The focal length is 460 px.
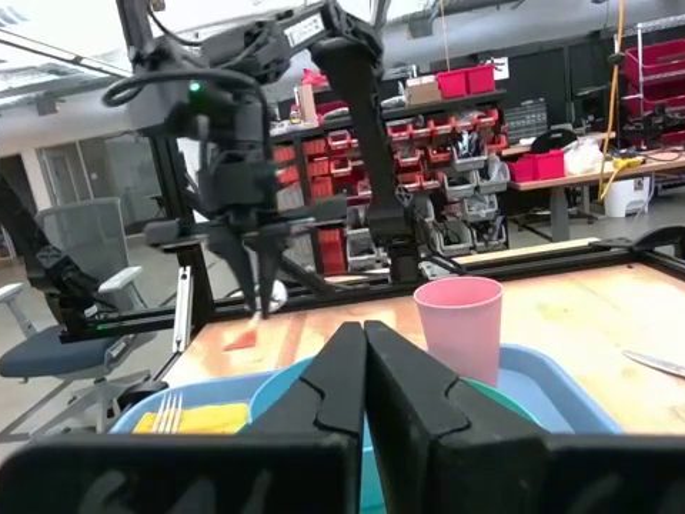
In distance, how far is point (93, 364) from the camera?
67.47 inches

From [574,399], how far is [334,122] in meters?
2.237

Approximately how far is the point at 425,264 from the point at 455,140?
161.6 cm

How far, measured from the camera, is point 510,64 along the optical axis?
174.64 inches

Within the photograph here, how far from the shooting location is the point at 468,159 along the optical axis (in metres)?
2.241

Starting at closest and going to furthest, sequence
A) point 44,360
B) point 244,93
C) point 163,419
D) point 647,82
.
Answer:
point 244,93
point 163,419
point 44,360
point 647,82

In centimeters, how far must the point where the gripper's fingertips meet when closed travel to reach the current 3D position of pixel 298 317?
65.9

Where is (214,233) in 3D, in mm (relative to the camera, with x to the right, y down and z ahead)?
(-112, -21, 397)

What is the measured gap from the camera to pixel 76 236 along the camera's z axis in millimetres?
2053

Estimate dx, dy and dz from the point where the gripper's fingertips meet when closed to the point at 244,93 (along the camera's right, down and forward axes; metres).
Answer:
(-0.090, -0.163, 0.292)

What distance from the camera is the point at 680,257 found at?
73.9 centimetres

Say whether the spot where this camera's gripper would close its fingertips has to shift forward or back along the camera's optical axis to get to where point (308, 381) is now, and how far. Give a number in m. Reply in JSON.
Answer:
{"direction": "back", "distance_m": 0.036}

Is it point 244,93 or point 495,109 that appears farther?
point 495,109

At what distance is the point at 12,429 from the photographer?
7.179ft

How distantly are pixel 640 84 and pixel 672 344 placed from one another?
400.4cm

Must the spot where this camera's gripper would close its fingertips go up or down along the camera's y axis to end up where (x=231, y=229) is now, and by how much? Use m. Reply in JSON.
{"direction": "up", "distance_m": 0.043}

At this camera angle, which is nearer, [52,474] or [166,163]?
[52,474]

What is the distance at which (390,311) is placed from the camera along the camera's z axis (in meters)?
0.719

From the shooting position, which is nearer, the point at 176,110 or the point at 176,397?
the point at 176,110

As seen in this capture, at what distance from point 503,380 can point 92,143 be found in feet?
16.689

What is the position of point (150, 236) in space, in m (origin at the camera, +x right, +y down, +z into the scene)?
(-0.167, -0.018, 0.390)

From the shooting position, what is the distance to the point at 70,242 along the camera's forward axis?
6.725 feet

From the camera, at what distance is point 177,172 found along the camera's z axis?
0.725m

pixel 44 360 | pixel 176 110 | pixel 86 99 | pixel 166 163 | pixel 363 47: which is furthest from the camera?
pixel 86 99

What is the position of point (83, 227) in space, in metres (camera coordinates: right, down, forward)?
(-1.201, -0.136, 2.059)

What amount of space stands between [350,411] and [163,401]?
497mm

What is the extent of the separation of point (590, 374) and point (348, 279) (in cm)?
46.0
